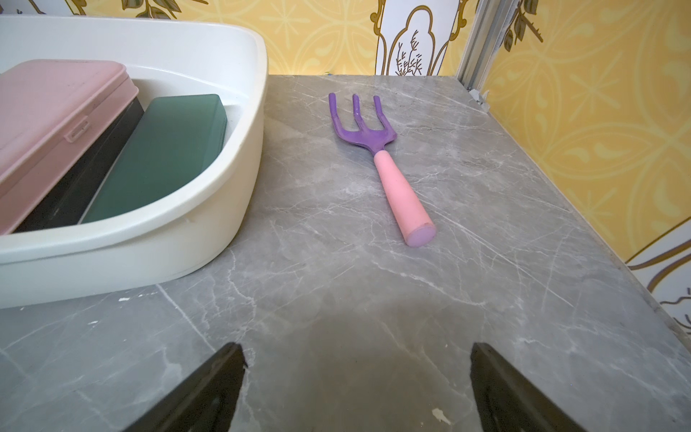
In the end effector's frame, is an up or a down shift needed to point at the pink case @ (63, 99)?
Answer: up
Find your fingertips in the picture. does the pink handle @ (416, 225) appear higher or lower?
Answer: higher
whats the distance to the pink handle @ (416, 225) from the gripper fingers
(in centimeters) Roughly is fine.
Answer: 12
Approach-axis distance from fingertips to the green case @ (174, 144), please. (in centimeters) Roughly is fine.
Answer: 16
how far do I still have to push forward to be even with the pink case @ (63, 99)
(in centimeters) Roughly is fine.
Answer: 15
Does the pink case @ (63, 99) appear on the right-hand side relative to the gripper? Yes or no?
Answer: no
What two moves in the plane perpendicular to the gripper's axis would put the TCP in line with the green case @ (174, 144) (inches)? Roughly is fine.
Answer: left: 6, up: 2
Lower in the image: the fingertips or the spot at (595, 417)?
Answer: the spot at (595, 417)
